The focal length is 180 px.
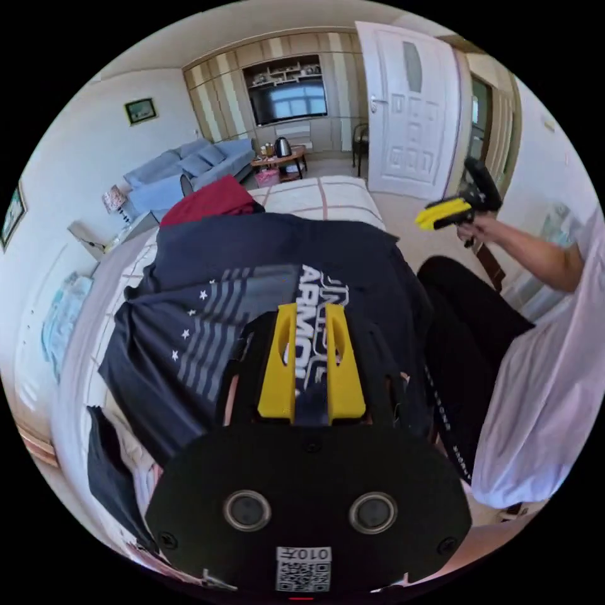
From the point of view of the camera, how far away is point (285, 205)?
47.5 centimetres

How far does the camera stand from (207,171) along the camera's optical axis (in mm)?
1680

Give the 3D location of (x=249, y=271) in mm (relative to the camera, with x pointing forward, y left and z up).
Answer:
(344, 110, 76)

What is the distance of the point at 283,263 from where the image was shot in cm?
33.4

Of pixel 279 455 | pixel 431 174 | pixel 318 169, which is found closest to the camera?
pixel 279 455

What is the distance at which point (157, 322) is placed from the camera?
12.52 inches

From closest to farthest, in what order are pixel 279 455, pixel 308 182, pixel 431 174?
pixel 279 455
pixel 308 182
pixel 431 174

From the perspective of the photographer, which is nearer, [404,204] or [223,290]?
[223,290]

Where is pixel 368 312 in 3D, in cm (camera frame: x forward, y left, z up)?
(25.6, -9.8, -0.5)

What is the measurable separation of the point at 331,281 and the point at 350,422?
0.832 ft

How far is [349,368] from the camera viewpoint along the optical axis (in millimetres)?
77

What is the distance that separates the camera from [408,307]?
0.27 m

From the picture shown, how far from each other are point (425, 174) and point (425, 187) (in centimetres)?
15.8

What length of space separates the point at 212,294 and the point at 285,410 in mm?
329

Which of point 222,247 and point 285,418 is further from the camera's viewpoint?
point 222,247

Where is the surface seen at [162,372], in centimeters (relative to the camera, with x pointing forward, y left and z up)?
(24.8, 25.9, -11.4)

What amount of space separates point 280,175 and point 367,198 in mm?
1887

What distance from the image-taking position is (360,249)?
1.058ft

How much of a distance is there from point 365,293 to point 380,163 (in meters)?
1.87

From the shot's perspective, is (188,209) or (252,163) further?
(252,163)

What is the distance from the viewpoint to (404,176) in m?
1.34

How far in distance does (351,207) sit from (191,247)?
0.43 metres

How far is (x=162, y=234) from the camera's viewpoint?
0.42m
